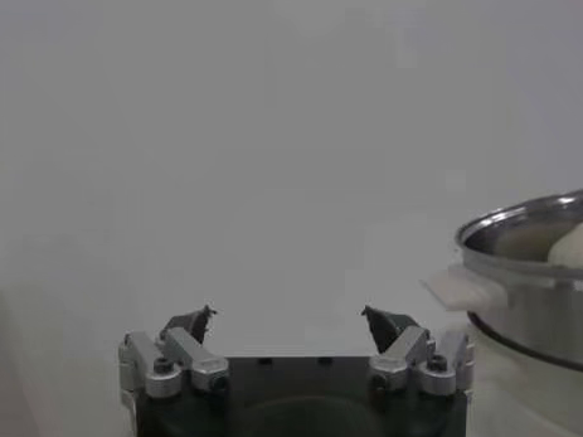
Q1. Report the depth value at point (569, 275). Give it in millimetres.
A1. 278

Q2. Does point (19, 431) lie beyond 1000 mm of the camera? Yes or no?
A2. No

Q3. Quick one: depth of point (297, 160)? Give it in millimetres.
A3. 641

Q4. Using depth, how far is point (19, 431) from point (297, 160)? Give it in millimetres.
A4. 654

